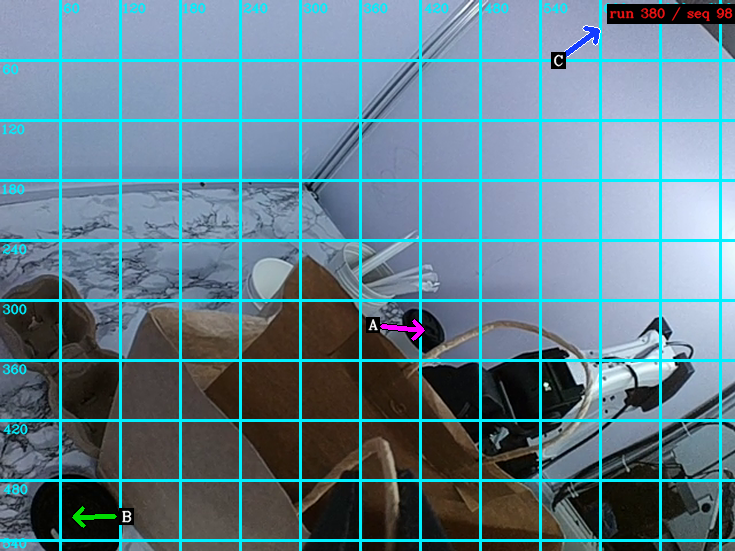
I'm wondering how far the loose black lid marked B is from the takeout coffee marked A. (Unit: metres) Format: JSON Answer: {"answer_m": 0.549}
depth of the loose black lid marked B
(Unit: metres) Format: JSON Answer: {"answer_m": 0.240}
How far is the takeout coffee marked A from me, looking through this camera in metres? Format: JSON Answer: {"answer_m": 0.631}
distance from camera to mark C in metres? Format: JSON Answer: {"answer_m": 0.595}
